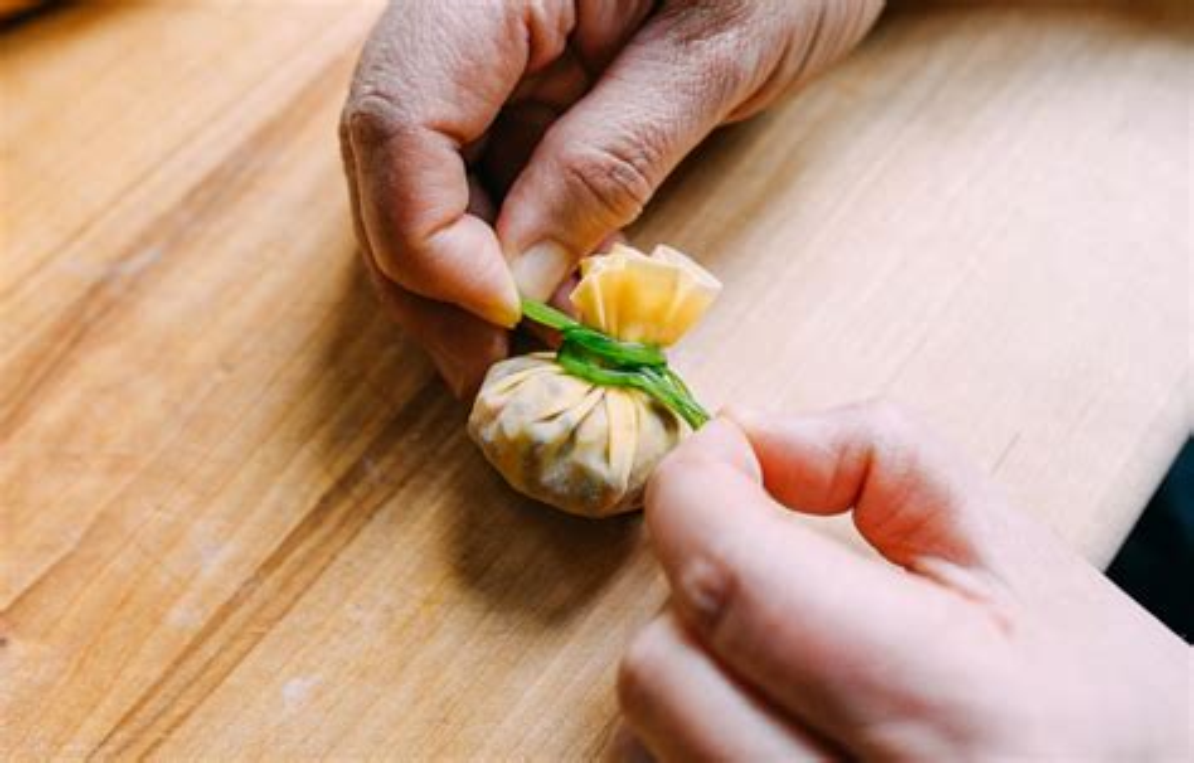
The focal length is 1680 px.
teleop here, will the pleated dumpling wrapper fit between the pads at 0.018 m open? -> No
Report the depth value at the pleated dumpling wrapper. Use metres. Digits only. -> 0.349
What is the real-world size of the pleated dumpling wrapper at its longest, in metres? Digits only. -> 0.059
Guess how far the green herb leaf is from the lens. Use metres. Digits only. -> 0.356
